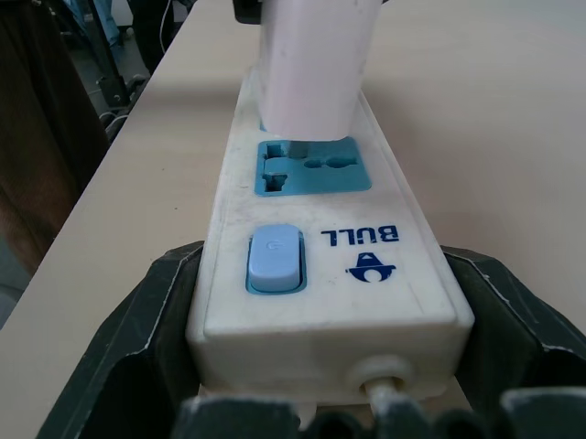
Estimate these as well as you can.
Can you estimate how far the charger near 317,63 is from the blue switch near 272,261, in millimetres?
Answer: roughly 41 mm
Can you estimate how far the spot at 242,267 is from the spot at 229,264, in millimetres?
Answer: roughly 3 mm
Can you estimate how far the spot at 472,268 is from the spot at 265,287, in millimetres?
Answer: roughly 42 mm
Can you estimate how far the spot at 390,279 is from the spot at 232,267, in millimetres?
Answer: roughly 33 mm
